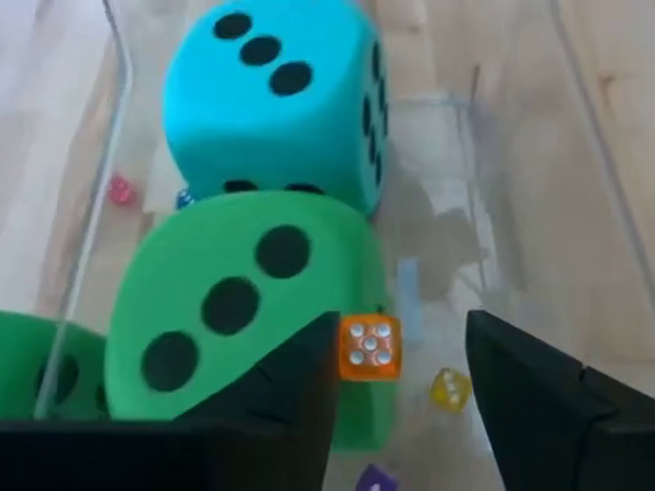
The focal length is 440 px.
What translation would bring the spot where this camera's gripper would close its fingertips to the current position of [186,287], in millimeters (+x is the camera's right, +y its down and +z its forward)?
(-61, -8, 25)

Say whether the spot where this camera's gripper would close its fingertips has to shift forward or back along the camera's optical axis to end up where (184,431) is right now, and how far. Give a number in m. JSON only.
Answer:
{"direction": "back", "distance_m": 0.072}

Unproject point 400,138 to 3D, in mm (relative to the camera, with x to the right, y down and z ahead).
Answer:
(41, -60, 245)

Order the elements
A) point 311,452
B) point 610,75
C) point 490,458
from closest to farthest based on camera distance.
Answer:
point 311,452 < point 490,458 < point 610,75

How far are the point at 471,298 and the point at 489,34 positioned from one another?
17.3 centimetres

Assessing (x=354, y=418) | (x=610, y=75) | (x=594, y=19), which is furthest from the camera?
(x=594, y=19)

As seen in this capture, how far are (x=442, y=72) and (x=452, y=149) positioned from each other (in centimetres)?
5.7

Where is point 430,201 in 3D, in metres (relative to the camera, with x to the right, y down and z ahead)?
(0.053, -0.023, 0.224)

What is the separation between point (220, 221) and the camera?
0.140m

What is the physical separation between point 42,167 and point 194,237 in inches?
8.37

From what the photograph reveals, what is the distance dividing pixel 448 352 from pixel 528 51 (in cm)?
18.7

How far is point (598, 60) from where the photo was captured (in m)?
0.240

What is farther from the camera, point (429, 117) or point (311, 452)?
point (429, 117)

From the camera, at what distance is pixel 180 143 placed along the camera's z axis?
0.570 feet

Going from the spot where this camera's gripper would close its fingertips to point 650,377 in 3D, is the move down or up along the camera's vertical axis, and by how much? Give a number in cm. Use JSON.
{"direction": "down", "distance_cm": 3.3}

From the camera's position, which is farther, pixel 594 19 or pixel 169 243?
pixel 594 19

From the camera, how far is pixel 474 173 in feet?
0.738

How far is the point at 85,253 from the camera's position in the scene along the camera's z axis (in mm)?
256

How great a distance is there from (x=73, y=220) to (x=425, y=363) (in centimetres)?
21.6

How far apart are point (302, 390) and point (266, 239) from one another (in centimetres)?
7.2

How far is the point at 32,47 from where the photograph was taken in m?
0.356

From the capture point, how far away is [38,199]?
282 mm

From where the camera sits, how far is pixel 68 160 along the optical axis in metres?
0.292

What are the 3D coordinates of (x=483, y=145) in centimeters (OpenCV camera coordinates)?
(8.4, -5.4, 23.1)

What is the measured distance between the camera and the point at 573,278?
19.0 cm

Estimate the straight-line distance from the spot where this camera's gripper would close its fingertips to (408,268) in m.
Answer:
0.104

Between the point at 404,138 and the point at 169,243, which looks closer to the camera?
the point at 169,243
